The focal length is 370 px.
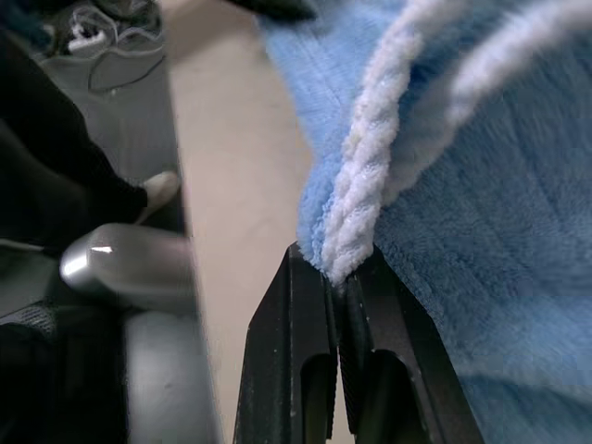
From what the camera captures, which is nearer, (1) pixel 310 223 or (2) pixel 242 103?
(1) pixel 310 223

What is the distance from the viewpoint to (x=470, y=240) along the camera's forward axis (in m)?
0.092

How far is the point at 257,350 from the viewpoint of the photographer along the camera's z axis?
6.3 cm

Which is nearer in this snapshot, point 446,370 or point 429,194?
point 446,370

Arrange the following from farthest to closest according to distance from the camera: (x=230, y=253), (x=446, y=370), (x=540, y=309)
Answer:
(x=230, y=253) > (x=540, y=309) > (x=446, y=370)

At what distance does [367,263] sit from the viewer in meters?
0.071

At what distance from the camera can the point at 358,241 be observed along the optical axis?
0.234 ft

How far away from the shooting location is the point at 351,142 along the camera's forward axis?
0.072m

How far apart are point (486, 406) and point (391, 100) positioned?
2.99 inches

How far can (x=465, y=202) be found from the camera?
9.1 cm

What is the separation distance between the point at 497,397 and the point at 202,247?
0.168 meters

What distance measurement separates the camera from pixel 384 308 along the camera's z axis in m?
0.066

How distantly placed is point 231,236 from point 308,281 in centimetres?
15.0

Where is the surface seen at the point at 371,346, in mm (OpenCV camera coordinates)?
(13, 21, 61)

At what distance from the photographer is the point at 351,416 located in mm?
72

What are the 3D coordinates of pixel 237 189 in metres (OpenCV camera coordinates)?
(-0.036, -0.021, 0.228)

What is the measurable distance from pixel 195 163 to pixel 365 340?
0.212 metres

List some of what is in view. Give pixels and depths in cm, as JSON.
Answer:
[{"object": "white edging", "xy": [356, 217], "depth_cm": 7.1}]
